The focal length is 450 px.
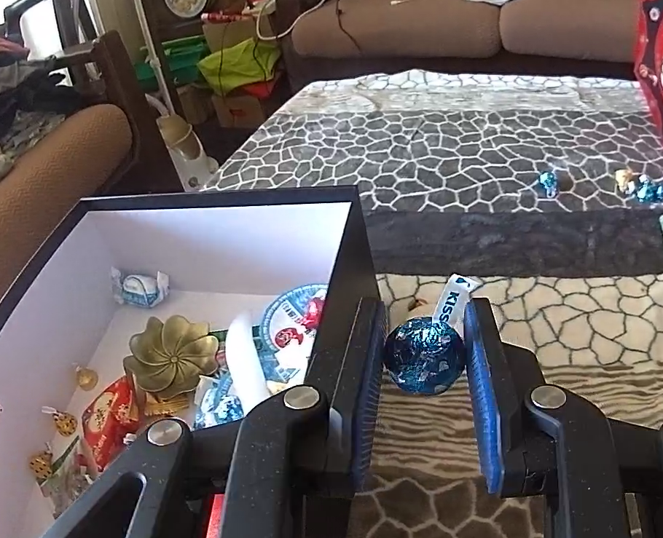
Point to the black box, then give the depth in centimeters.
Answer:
(207,204), 35.6 centimeters

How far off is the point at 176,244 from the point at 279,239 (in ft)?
0.35

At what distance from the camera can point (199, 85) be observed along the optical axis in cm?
157.4

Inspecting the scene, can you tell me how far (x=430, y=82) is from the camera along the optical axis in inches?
27.09

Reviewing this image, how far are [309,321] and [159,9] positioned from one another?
75.29 inches

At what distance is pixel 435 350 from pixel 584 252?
1.091ft

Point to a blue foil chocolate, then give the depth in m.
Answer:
[423,366], 0.105 m

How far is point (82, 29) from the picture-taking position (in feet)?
3.33

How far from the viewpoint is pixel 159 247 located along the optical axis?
15.87 inches

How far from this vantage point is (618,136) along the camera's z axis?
0.48 meters

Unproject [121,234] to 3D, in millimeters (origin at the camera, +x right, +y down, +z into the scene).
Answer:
(-206, -26, 404)

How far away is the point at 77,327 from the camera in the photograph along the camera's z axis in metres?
0.38

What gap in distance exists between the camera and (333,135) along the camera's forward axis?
2.030ft

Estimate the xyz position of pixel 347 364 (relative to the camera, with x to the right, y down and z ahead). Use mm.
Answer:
(3, 20, 93)

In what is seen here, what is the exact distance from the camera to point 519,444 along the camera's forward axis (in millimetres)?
70

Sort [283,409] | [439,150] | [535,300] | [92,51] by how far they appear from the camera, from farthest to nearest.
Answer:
[92,51] > [439,150] > [535,300] > [283,409]

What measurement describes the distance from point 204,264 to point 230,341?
0.11 meters

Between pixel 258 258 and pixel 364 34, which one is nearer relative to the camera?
pixel 258 258

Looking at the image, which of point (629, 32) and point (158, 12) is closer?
point (629, 32)
